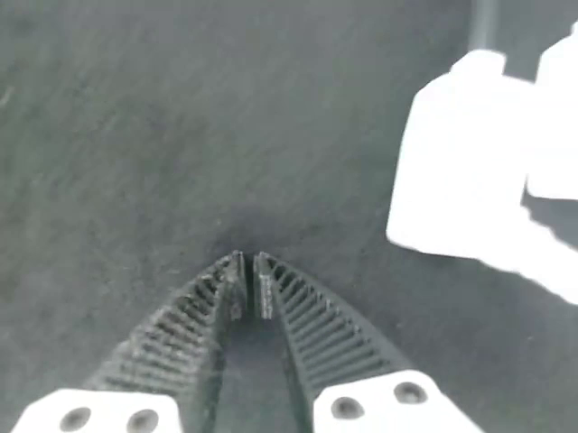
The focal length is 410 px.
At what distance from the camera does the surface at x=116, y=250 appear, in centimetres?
11.5 cm.
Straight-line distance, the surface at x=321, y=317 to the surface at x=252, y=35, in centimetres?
8.1 cm.
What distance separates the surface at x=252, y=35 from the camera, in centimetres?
11.8 cm.
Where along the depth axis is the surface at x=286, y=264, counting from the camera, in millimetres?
117 mm.
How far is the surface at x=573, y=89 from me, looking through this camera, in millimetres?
139 mm.
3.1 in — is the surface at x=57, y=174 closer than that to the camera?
No.
